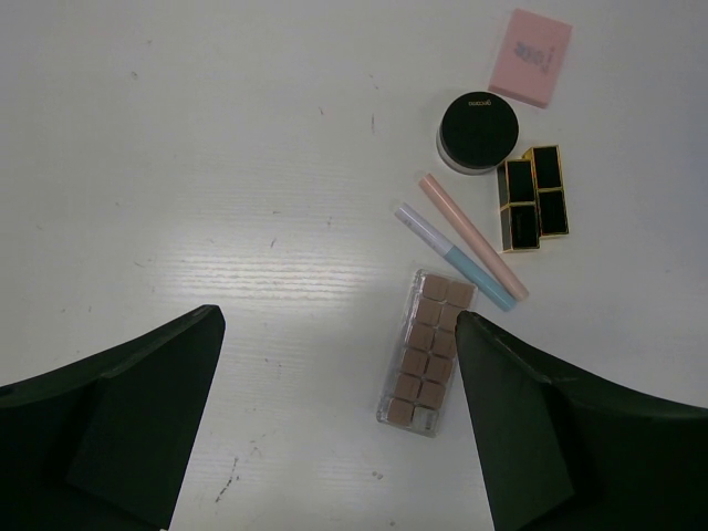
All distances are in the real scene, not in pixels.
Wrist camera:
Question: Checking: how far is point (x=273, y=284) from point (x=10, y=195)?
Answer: 245 millimeters.

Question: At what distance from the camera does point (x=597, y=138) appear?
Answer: 371 millimeters.

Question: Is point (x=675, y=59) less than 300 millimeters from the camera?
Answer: No.

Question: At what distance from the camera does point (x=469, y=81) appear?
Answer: 376 millimeters.

